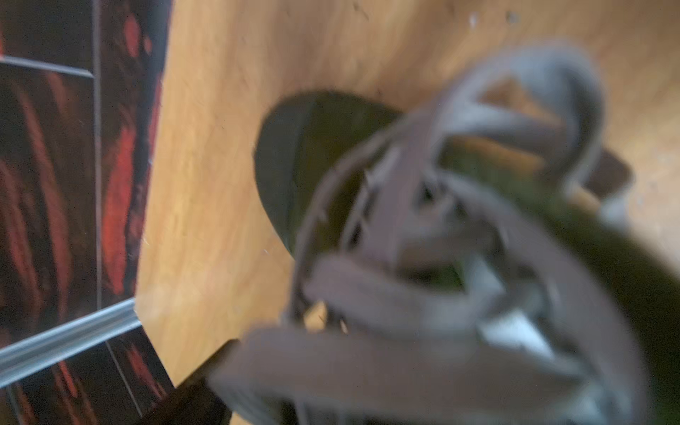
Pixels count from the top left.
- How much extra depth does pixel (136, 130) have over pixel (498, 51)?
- 17.3cm
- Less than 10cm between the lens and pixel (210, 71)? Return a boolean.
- false
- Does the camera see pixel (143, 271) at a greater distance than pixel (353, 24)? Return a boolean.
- true
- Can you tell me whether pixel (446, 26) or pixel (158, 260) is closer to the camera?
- pixel (446, 26)
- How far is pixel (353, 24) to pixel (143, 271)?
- 42.0cm
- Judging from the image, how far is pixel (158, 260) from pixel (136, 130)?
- 15.3cm
